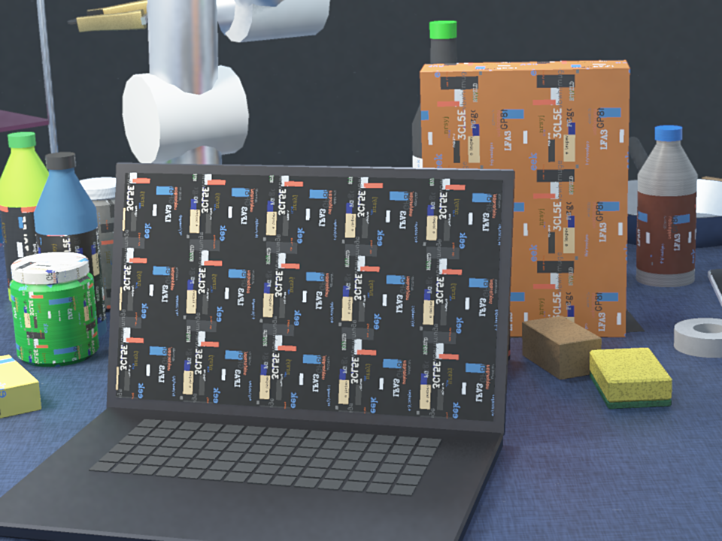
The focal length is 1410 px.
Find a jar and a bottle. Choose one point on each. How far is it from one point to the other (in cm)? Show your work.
Jar: pixel (53, 309), depth ≈ 138.5 cm
Bottle: pixel (666, 213), depth ≈ 158.0 cm
Offset in the image plane ≈ 65.4 cm
Depth offset = 158.0 - 138.5 = 19.5 cm
Straight-line distance = sqrt(offset in the image plane^2 + depth offset^2) = sqrt(65.4^2 + 19.5^2) = 68.2 cm
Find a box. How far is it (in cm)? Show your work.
Pixel: (555, 175)
Edges: (524, 62), (524, 321)
Size in pixels = 321 - 62 = 259 px
Physical size ≈ 26.2 cm
Distance from the camera = focal length * physical size / size in pixels = 1410 * 26.2 / 259 = 142.6 cm
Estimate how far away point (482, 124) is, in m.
1.392
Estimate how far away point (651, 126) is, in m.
4.964
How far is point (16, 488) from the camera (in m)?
1.091
